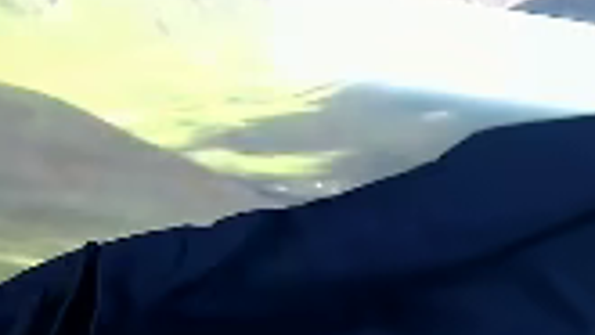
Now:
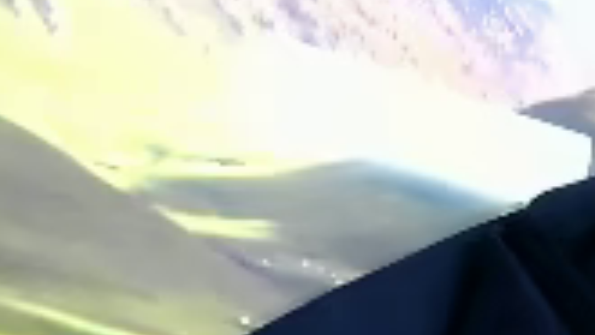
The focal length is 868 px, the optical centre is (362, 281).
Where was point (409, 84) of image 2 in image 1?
[393, 2]
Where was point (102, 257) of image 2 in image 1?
[129, 202]
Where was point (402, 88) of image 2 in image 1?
[387, 6]
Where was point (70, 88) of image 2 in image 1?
[77, 52]
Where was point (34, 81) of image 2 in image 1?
[44, 50]
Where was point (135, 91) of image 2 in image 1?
[136, 46]
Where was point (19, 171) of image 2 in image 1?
[44, 134]
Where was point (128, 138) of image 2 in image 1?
[136, 91]
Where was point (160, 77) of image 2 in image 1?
[157, 30]
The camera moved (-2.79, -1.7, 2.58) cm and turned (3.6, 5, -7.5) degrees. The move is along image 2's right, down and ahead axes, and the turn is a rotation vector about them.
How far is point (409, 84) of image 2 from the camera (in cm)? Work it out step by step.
Same point in image 1: (393, 2)
Lens distortion: small
Without the rotation = (393, 2) rotated by (-3.6, -5, 7.5) degrees = (349, 63)
Disparity in x = 349 − 409 = -60 px
Pixels from centre = 349 − 362 = -13 px
Depth = (focal length × move right − pixels from centre × move ahead) / disparity = (868 × (-2.79) − (-13) × 2.58) / (-60) = (-2421.72 − (-33.54)) / (-60) = -2388.18 / (-60) = 39.8 cm
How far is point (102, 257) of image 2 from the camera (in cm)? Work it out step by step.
Same point in image 1: (129, 202)
Lens distortion: small
Without the rotation = (129, 202) rotated by (-3.6, -5, 7.5) degrees = (56, 220)
Disparity in x = 56 − 102 = -46 px
Pixels from centre = 56 − 362 = -306 px
Depth = (focal length × move right − pixels from centre × move ahead) / disparity = (868 × (-2.79) − (-306) × 2.58) / (-46) = (-2421.72 − (-789.48)) / (-46) = -1632.24 / (-46) = 35.5 cm
